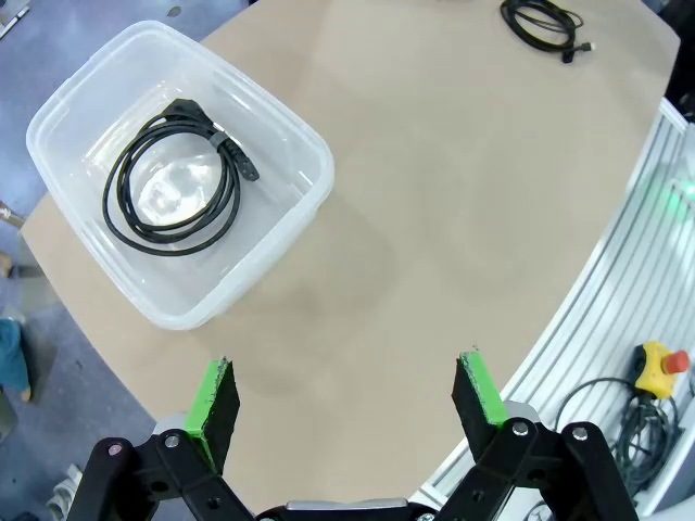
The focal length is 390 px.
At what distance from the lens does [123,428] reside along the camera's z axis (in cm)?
119.0

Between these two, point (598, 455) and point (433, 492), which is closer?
point (598, 455)

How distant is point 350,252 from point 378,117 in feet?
0.571

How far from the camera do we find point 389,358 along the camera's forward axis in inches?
15.67

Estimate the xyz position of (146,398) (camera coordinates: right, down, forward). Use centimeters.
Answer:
(-22.1, 14.5, 38.0)

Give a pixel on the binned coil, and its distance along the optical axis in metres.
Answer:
(222, 147), 0.396 metres

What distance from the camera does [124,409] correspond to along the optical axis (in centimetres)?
120.5

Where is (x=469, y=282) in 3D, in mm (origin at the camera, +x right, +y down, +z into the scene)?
(134, 17, 417)

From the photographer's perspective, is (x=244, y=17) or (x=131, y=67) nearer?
(x=131, y=67)

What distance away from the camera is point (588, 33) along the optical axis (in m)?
0.515

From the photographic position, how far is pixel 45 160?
0.323m

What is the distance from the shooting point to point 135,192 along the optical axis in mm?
423

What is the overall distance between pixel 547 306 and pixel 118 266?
1.452 ft

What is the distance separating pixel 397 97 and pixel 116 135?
1.211 ft

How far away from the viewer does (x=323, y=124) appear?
0.453m

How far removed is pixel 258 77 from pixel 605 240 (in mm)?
615

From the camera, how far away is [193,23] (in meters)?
1.581

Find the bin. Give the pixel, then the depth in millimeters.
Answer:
[292,125], 326 millimeters
